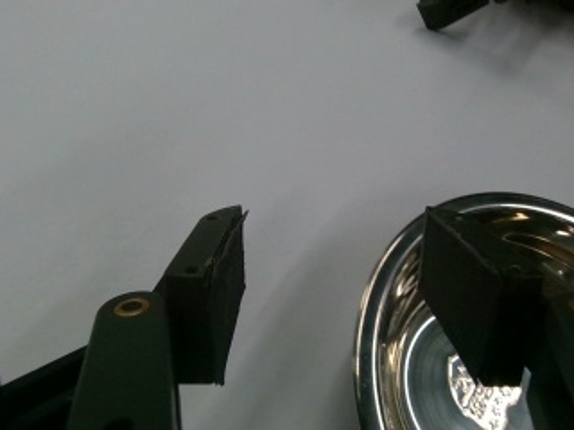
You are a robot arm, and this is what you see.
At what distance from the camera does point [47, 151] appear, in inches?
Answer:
Looks like 7.3 in.
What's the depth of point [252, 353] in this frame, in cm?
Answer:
Estimated at 15.8 cm.
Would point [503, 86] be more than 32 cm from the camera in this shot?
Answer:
no
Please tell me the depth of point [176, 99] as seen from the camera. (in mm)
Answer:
Roughly 210 mm from the viewpoint.
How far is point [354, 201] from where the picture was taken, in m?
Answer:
Roughly 0.196 m from the viewpoint.
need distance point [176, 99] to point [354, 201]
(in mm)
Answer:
Somewhere around 109 mm.
